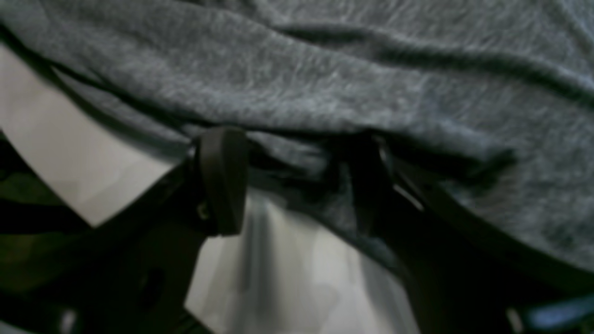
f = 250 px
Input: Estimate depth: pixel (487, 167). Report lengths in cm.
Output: 10.5 cm.
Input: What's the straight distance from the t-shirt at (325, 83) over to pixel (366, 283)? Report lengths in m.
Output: 0.091 m.
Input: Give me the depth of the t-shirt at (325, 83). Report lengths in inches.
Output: 4.6 in.
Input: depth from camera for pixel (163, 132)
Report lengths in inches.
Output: 5.0 in.
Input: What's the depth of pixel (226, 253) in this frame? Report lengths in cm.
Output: 12.7 cm.
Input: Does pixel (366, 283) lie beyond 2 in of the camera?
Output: Yes.
